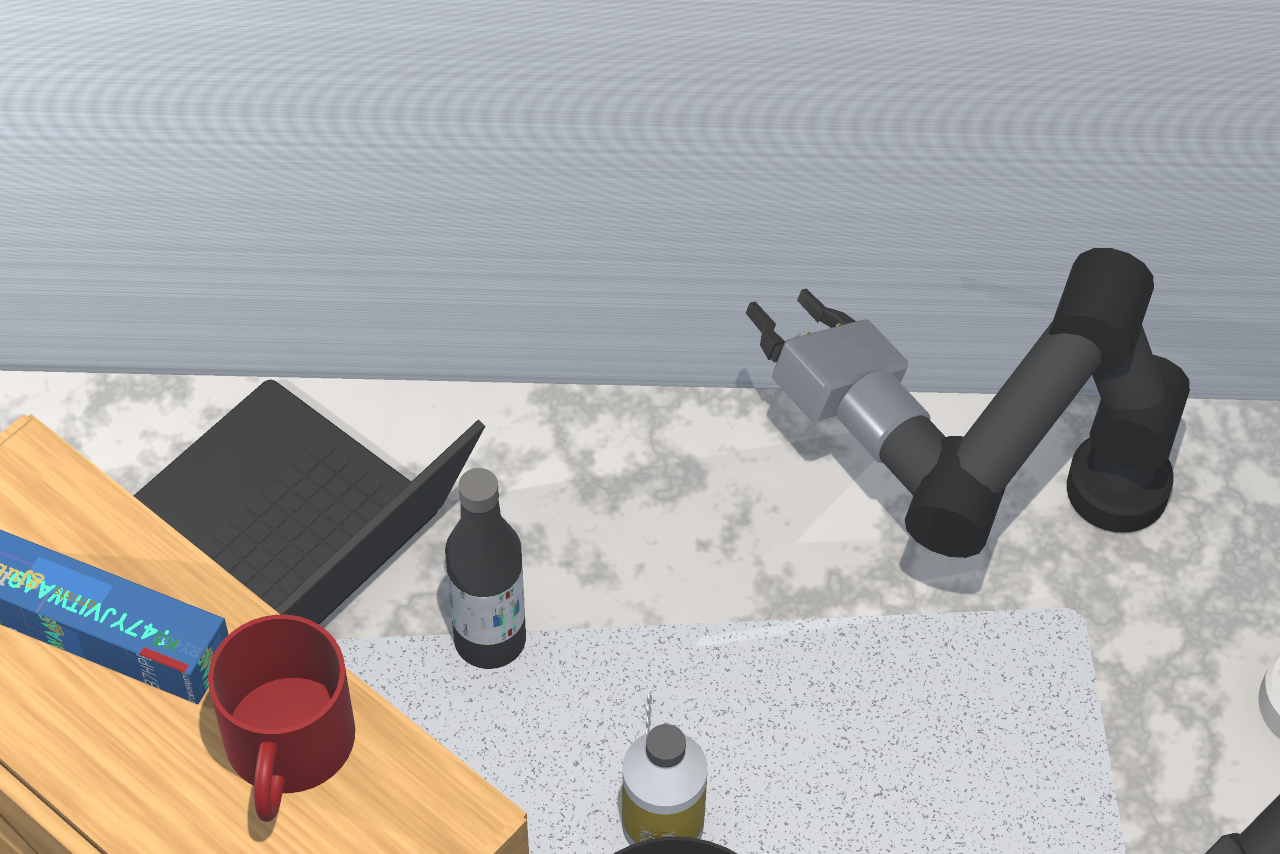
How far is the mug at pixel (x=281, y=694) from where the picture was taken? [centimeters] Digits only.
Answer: 163
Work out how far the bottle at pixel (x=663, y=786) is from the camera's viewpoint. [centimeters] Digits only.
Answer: 197
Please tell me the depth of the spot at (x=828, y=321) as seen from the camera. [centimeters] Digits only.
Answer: 222
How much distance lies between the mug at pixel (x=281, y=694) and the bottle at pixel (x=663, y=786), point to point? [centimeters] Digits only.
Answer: 43
